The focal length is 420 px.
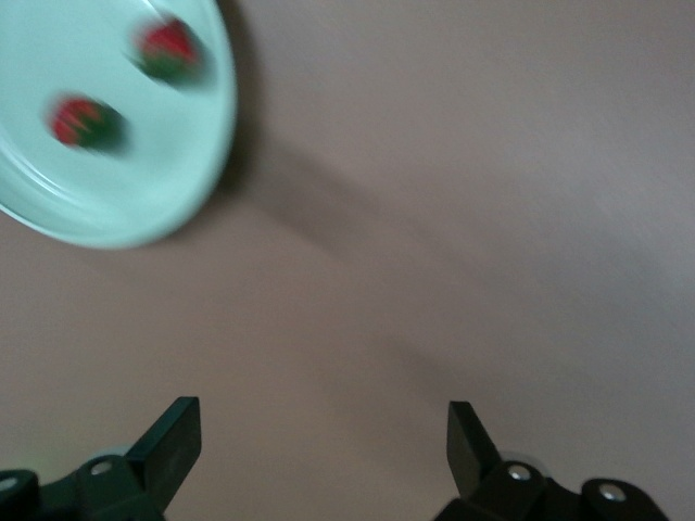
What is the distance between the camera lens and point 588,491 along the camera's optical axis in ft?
0.319

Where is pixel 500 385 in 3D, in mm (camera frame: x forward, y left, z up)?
(301, -107, -87)

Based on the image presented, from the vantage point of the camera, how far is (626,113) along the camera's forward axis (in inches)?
8.96

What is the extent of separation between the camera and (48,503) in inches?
3.88

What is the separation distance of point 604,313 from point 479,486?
0.717 feet

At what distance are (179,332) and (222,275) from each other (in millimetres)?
63

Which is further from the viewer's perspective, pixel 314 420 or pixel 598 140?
pixel 314 420

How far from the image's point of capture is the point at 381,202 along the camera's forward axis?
0.262m

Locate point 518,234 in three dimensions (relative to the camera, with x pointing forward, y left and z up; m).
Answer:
(0.259, -0.103, 0.019)

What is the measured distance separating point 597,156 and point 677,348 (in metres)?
0.143

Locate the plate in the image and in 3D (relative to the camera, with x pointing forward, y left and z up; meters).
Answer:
(163, 206), at (0.266, 0.119, 0.037)

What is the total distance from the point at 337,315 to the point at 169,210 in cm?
12.8

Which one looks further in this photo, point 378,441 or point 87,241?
point 378,441

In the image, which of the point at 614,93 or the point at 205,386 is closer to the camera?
the point at 614,93

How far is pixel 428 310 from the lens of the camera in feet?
0.936

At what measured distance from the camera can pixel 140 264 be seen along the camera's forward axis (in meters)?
0.299

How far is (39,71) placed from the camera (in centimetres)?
25.4

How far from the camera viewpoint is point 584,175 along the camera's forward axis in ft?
0.794
